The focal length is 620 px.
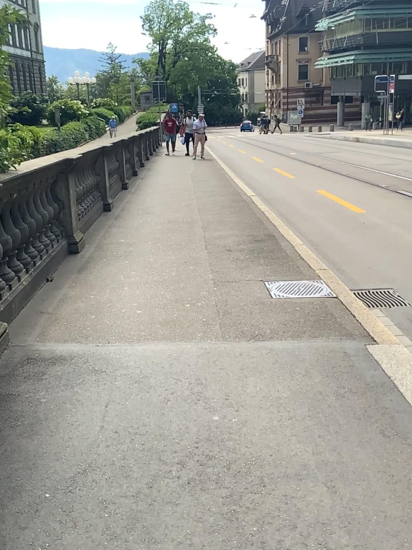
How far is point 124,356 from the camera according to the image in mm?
3912

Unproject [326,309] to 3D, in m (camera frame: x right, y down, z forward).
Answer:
(0.93, 0.26, 4.87)

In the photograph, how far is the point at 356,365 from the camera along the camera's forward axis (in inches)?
150

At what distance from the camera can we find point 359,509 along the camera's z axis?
2451 mm

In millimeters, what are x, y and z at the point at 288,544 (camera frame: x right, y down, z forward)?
(285, 931, 2252)

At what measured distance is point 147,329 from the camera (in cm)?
437

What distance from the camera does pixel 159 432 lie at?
300 centimetres

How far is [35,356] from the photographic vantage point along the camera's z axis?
391cm

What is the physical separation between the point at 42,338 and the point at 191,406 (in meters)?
1.41

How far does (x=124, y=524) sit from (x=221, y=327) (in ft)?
7.36

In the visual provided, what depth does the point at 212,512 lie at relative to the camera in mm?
2414

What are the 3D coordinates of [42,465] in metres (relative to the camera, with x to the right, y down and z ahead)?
(-0.70, 0.81, 2.72)

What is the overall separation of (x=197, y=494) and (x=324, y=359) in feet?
5.21

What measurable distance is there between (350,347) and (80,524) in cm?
224

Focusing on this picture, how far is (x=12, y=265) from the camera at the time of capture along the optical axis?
4.68m

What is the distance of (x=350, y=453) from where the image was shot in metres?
2.85
